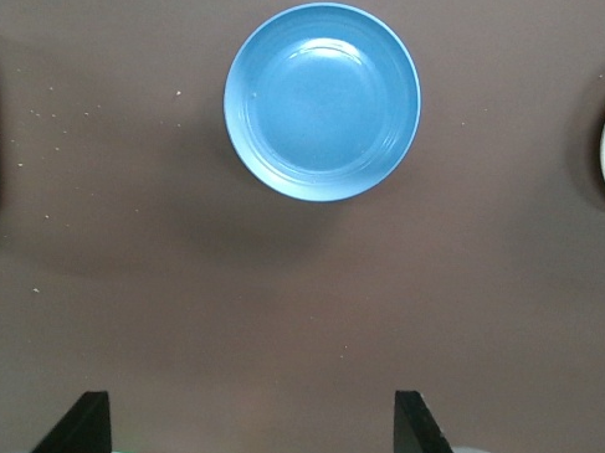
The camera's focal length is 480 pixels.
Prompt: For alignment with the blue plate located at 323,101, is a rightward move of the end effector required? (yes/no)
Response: Yes

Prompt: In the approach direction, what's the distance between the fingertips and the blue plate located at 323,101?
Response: The blue plate located at 323,101: 0.354 m.

